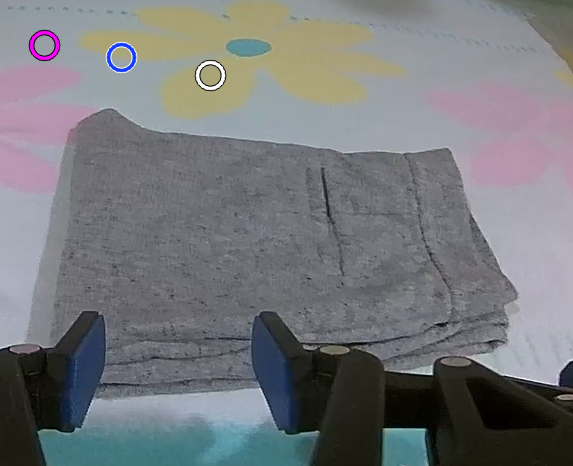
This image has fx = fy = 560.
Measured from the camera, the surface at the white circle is 54 cm away.
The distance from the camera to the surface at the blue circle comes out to 54 cm.
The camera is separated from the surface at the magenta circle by 53 cm.
